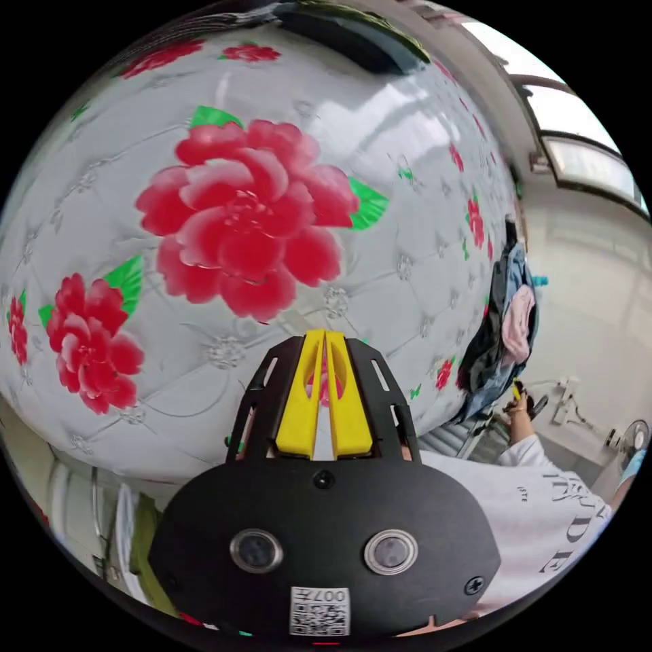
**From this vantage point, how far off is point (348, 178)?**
15.9 cm

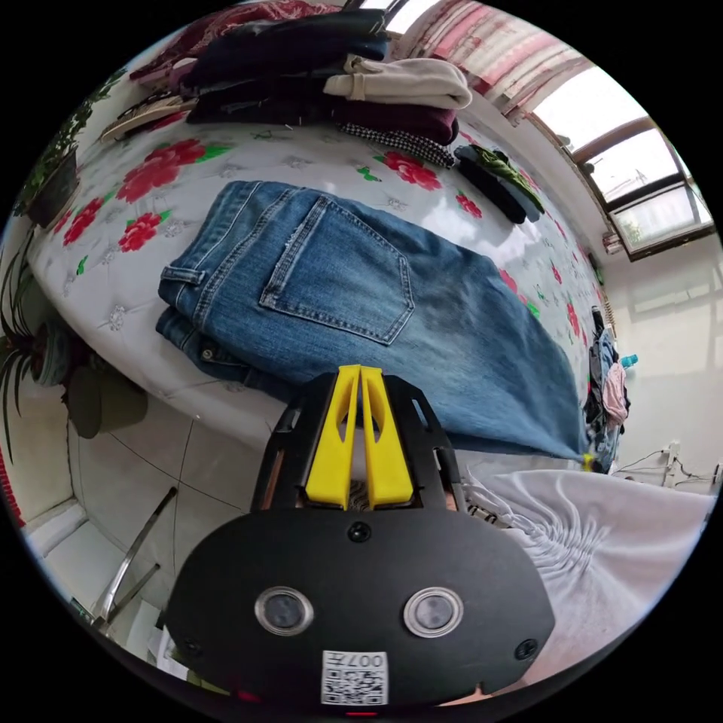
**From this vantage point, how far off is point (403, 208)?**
29.1 cm

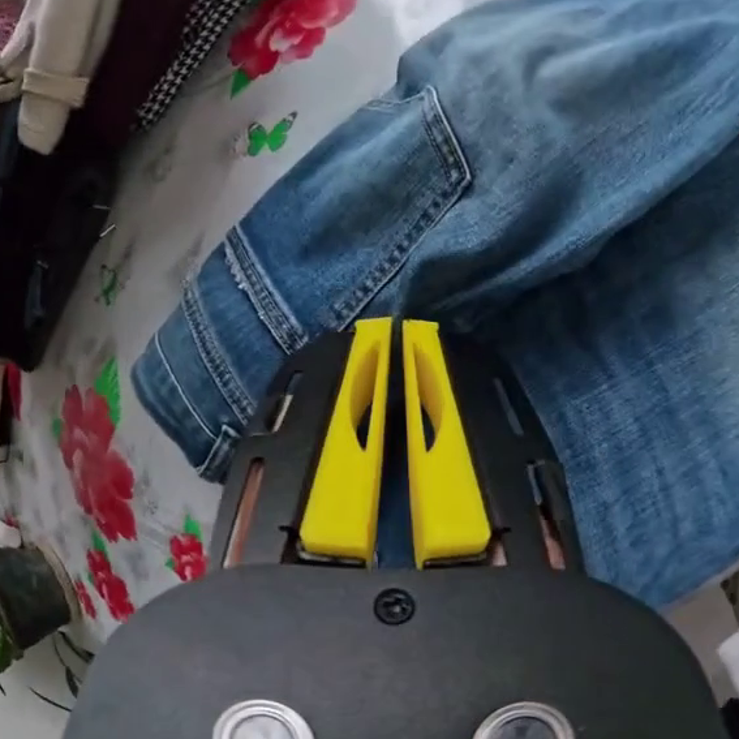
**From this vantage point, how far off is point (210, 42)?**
25.5 cm

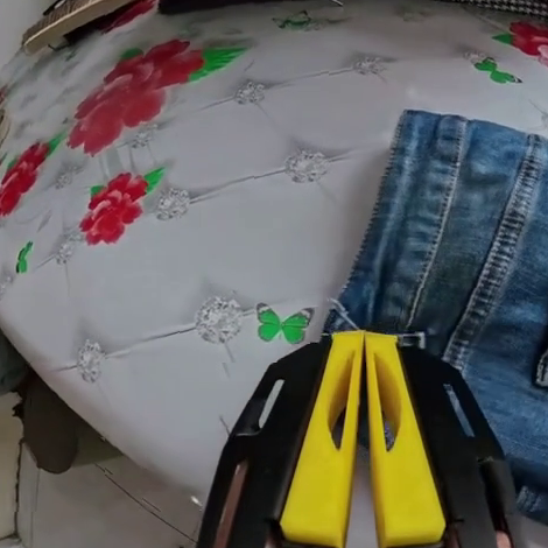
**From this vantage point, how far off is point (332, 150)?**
24.2 cm

